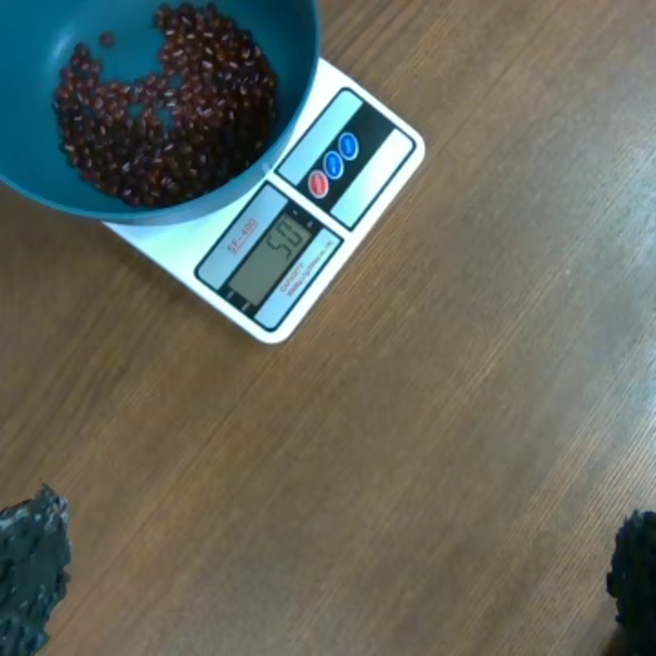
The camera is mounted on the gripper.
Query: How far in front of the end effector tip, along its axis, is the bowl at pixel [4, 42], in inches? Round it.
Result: 10 in
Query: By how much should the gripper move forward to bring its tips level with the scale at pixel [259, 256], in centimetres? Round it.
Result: 24 cm
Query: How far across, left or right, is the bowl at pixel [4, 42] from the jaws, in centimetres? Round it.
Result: 17 cm to the left
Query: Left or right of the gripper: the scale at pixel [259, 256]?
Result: left
